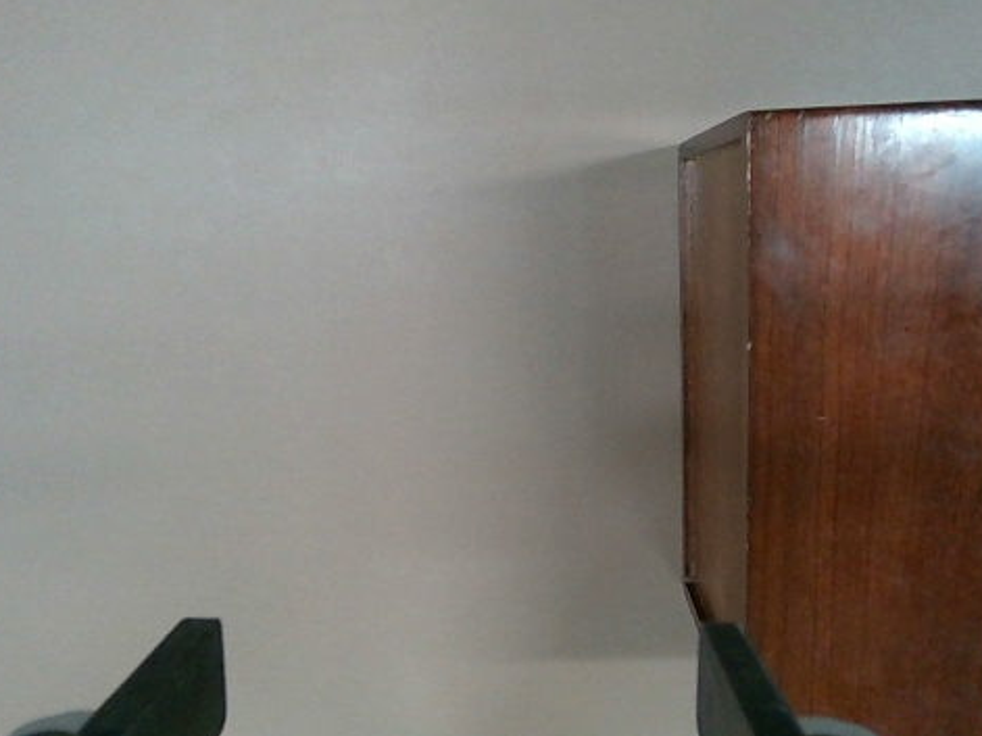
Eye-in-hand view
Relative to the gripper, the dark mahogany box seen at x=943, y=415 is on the right.
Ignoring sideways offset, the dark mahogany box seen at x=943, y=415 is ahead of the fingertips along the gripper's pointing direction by 0.239 m.
